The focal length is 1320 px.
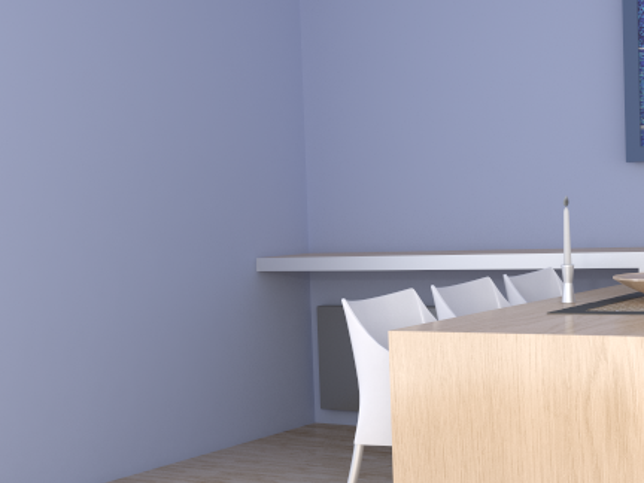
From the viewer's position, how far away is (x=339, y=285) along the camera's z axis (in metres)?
6.45

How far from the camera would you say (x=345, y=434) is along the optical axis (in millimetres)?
6188

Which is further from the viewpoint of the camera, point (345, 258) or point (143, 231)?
point (345, 258)

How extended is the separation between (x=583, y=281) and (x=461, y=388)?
2405 millimetres

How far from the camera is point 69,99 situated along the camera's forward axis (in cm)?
507

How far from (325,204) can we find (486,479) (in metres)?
3.09

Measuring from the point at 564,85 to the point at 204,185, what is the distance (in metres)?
1.60

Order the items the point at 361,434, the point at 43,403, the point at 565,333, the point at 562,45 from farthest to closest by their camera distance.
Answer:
the point at 562,45 > the point at 43,403 > the point at 361,434 > the point at 565,333

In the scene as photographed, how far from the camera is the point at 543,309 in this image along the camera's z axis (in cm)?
419

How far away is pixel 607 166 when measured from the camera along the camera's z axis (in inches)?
226

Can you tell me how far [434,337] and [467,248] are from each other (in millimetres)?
2549

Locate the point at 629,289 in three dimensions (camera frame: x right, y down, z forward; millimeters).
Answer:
(1099, 177, 4906)

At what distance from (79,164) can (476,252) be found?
5.79 feet

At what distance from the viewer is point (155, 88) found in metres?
5.52

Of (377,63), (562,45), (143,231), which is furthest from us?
(377,63)

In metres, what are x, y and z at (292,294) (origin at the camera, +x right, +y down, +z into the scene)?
(-0.14, 0.26, 6.40)

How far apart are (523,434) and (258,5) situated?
3.27 metres

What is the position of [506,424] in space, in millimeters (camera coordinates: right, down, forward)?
(473, 474, 3483)

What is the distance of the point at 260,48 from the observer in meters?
6.20

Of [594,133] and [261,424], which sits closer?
[594,133]

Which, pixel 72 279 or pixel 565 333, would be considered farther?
pixel 72 279

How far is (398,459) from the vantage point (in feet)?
12.0

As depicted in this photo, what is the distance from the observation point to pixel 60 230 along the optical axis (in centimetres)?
500
